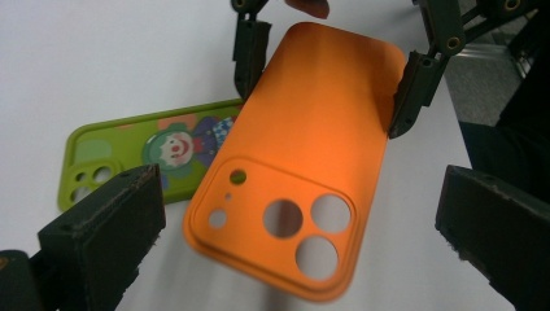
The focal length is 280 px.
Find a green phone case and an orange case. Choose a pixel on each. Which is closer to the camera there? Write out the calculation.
Green phone case: pixel (174, 139), depth ≈ 21.2 cm
Orange case: pixel (300, 154), depth ≈ 13.5 cm
Depths: 13.5 < 21.2
Answer: orange case
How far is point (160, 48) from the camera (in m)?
0.279
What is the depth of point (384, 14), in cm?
31.6
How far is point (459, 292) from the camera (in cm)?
17.4
